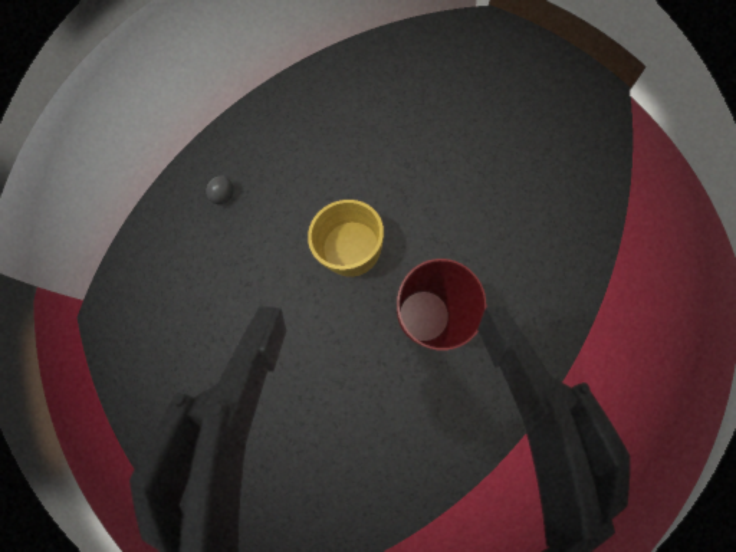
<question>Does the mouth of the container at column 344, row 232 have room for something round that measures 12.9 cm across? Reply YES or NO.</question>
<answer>NO</answer>
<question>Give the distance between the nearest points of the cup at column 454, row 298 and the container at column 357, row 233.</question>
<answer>around 4.0 cm</answer>
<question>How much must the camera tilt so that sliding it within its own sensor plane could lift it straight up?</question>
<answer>around 75 deg</answer>
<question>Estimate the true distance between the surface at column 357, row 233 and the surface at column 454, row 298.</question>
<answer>around 12.2 cm</answer>
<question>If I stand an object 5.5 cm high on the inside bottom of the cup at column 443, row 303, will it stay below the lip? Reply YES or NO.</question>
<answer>YES</answer>
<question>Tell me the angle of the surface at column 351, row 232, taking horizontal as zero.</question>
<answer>around 0 deg</answer>
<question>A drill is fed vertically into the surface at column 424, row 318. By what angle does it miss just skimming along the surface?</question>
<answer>around 90 deg</answer>
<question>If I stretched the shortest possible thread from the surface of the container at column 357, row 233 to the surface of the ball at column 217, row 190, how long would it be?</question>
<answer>around 15.0 cm</answer>
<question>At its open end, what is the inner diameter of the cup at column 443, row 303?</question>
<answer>around 5.7 cm</answer>
